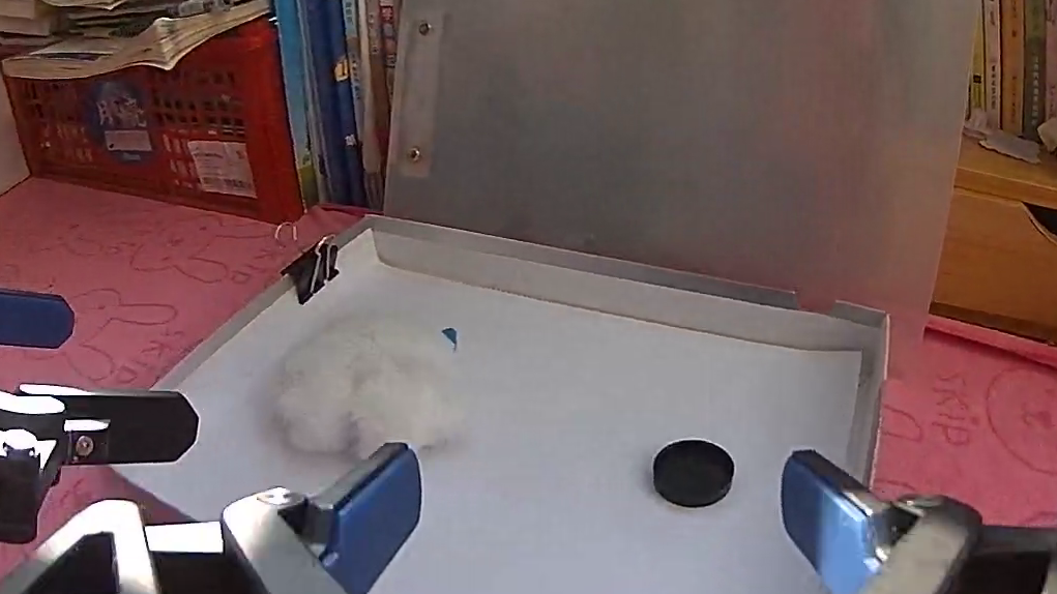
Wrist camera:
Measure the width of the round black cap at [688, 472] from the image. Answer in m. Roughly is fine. 0.03 m
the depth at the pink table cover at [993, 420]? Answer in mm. 338 mm
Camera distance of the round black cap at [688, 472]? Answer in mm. 308 mm
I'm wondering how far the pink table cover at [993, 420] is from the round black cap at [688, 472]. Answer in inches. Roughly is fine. 6 in
